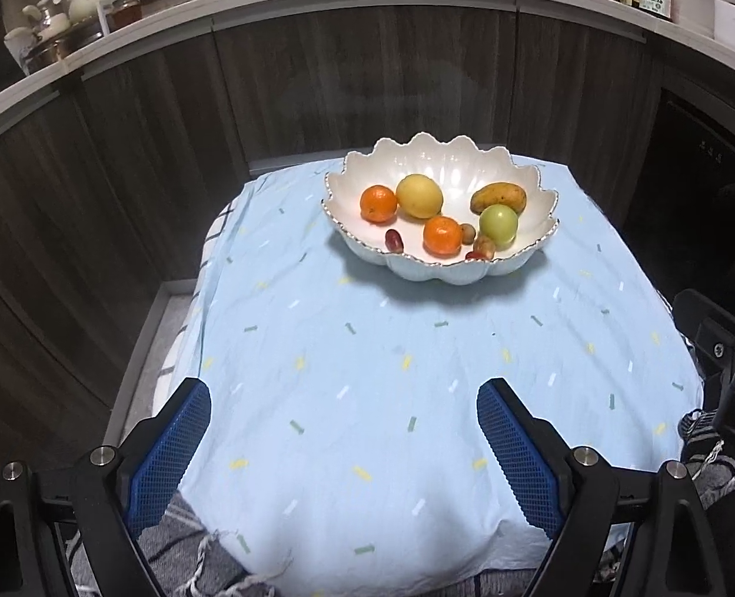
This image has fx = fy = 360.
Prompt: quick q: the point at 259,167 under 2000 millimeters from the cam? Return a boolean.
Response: true

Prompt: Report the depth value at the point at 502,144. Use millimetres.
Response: 725

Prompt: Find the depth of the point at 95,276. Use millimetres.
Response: 680

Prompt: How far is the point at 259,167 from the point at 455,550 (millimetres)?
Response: 775

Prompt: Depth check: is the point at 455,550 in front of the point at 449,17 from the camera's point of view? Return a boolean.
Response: true

